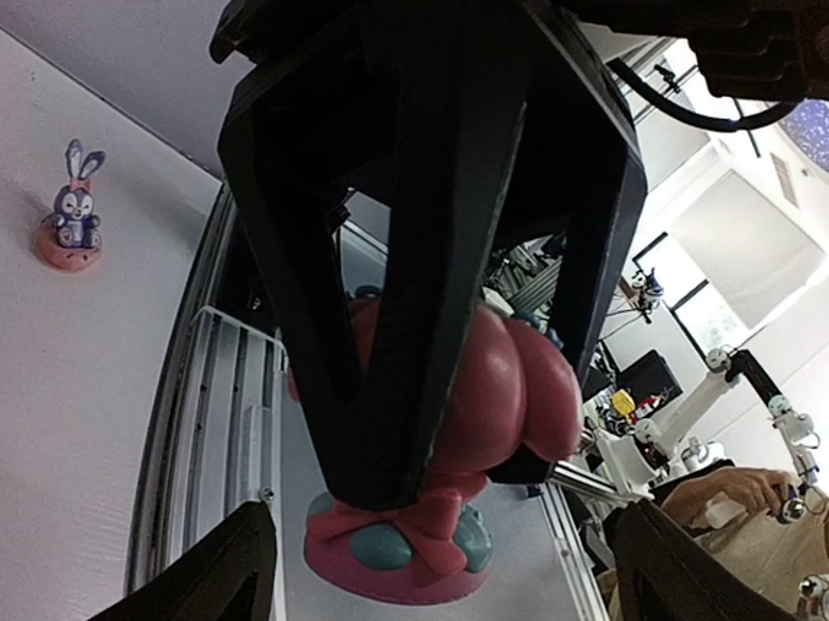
Determine whether the gripper fingers lie to the left or right of the purple plastic bunny in image coordinates.
Answer:
Right
I need the pink toy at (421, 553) at the purple plastic bunny. Do I move it left or right in the picture?
Answer:
Left
To head to the pink toy, should the purple plastic bunny move down or up in the image?
Answer:
Down
